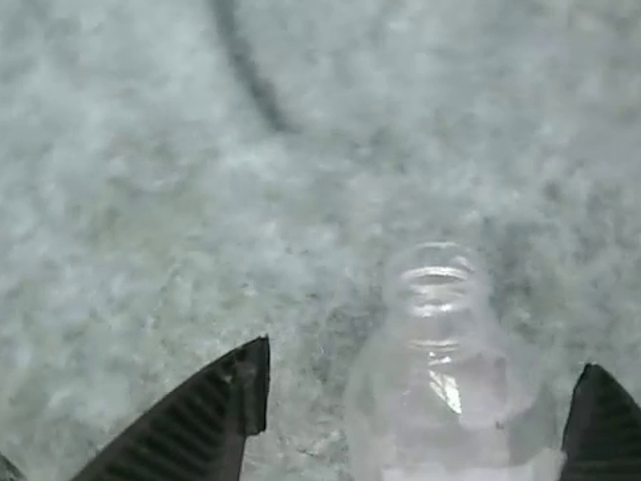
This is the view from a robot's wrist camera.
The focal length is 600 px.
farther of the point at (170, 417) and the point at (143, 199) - The point at (143, 199)
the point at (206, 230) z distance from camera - 12.8 centimeters
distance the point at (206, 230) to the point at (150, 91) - 3.0 centimeters
